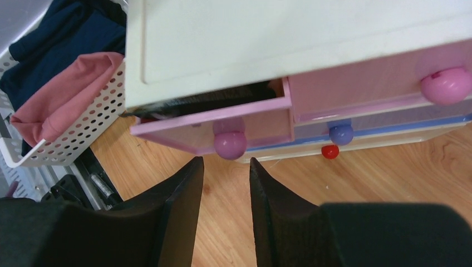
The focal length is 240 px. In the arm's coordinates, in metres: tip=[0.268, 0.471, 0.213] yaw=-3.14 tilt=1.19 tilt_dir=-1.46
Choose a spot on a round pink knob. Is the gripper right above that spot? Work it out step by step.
Round pink knob: at (446, 86)
Going straight down, the gripper lands at: (224, 163)
Error right in the image ≈ 0.115 m
Error up in the image ≈ 0.029 m
Image right, in the arm's axes = (cos(yaw), sin(yaw)) = (cos(-3.14), sin(-3.14)) = (-1.000, -0.002)
Image up, in the arm's axes = (-sin(yaw), cos(yaw)) = (0.002, -1.000)
Move = error right * image right + error up * image up = 0.115 * (-1.000, -0.002) + 0.029 * (0.002, -1.000) = (-0.115, -0.029) m
Goal = tip + move = (0.268, 0.471) + (-0.115, -0.029) = (0.153, 0.442) m
Length of the move = sqrt((-0.115)^2 + (-0.029)^2) = 0.119 m
Lined up (within 0.02 m)? 0.119 >= 0.02, so no
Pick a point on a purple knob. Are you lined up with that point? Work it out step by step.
Purple knob: at (341, 133)
Going straight down, the gripper lands at: (224, 163)
Error right in the image ≈ 0.080 m
Error up in the image ≈ 0.031 m
Image right, in the arm's axes = (cos(yaw), sin(yaw)) = (cos(-3.14), sin(-3.14)) = (-1.000, -0.002)
Image up, in the arm's axes = (-sin(yaw), cos(yaw)) = (0.002, -1.000)
Move = error right * image right + error up * image up = 0.080 * (-1.000, -0.002) + 0.031 * (0.002, -1.000) = (-0.080, -0.031) m
Goal = tip + move = (0.268, 0.471) + (-0.080, -0.031) = (0.188, 0.440) m
Length of the move = sqrt((-0.080)^2 + (-0.031)^2) = 0.086 m
Lined up (within 0.02 m)? 0.086 >= 0.02, so no
